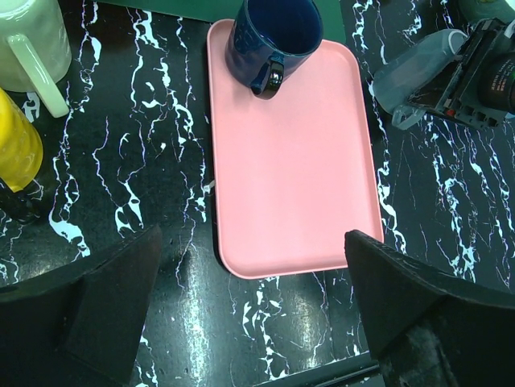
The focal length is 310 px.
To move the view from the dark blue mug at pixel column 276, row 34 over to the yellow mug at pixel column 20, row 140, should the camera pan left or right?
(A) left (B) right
A
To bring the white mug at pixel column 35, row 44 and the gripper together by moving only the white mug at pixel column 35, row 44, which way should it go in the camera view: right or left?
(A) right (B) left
A
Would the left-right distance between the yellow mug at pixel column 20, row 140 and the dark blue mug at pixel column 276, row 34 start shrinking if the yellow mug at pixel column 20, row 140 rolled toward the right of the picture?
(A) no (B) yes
B
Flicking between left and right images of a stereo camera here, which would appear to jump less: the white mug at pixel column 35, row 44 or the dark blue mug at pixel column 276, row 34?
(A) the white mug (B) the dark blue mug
B
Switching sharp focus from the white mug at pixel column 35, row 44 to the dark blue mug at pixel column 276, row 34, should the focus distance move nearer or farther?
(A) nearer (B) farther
B
